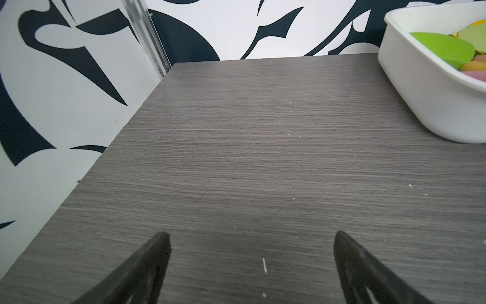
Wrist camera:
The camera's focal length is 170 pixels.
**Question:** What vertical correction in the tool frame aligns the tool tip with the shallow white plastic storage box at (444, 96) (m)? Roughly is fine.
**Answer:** 0.05m up.

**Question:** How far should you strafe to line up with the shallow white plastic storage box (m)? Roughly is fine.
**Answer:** 0.20m right.

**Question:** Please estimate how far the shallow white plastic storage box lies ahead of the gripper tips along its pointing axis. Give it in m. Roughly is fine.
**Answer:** 0.11m.

